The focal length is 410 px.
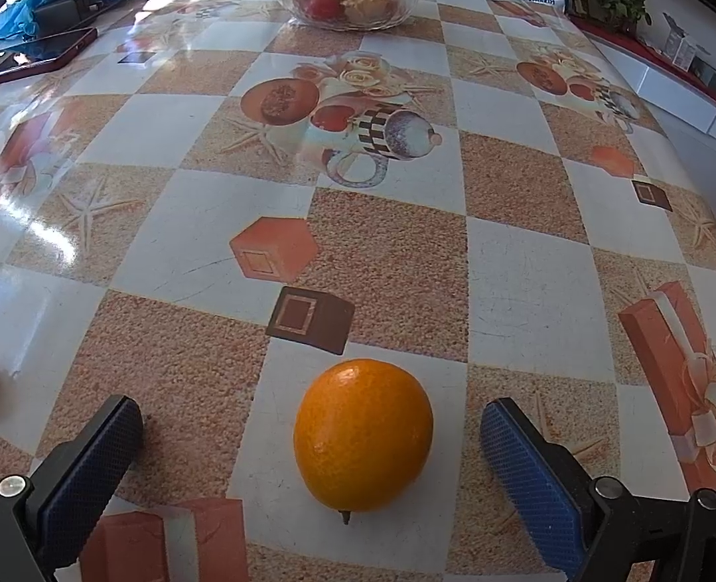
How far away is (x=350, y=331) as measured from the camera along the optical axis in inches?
5.10

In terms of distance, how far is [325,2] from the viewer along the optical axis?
241 millimetres

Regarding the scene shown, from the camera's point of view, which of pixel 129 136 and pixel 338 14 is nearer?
pixel 129 136

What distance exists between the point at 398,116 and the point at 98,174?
154 millimetres

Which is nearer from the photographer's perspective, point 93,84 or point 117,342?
point 117,342

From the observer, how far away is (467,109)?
215mm

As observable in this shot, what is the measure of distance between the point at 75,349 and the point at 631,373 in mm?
201

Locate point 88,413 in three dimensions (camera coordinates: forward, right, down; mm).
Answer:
(102, -82, 39)

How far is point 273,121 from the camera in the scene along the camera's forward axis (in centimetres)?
18.9

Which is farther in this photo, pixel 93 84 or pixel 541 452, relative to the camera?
pixel 93 84

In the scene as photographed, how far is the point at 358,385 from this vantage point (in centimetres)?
9.4

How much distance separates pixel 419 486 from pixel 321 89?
20.2cm

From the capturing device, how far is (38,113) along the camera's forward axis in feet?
0.617

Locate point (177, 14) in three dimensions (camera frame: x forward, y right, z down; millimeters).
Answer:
(286, -158, -256)

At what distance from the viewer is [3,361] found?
104mm

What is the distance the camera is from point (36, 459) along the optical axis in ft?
0.295

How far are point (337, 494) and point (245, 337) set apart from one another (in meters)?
0.059
